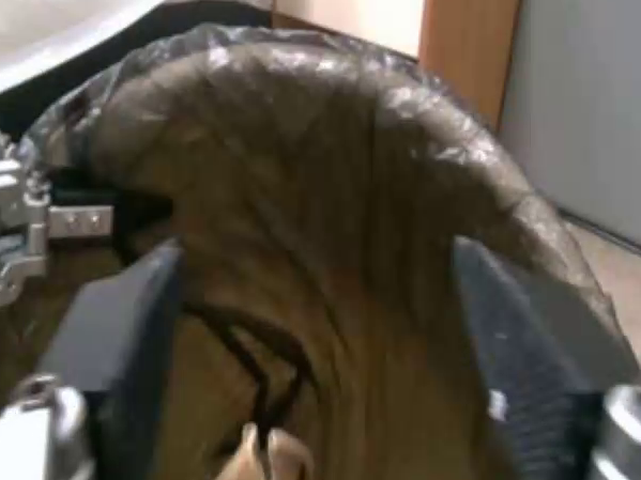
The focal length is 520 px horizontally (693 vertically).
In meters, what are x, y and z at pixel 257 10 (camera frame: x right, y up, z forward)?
(-0.137, 0.366, 1.116)

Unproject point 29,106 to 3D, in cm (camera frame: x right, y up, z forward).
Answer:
(-46.5, 16.1, 79.8)

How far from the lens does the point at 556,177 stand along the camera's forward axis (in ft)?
3.92

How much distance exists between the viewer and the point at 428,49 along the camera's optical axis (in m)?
0.92

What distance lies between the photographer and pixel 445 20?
93.0cm

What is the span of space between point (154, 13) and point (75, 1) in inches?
6.21

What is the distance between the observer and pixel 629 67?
103.5cm

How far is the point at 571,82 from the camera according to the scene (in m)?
1.11

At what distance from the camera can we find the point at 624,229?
1.13 metres

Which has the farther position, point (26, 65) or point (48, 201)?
point (26, 65)

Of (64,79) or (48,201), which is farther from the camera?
(64,79)

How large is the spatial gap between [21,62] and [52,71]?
1.99 inches

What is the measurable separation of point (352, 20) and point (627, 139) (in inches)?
22.39

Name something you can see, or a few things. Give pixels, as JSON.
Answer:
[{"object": "bin", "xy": [273, 52]}]

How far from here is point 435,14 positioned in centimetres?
90.1

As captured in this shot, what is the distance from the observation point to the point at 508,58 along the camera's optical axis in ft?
3.81

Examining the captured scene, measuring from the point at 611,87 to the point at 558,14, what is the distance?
0.15 metres
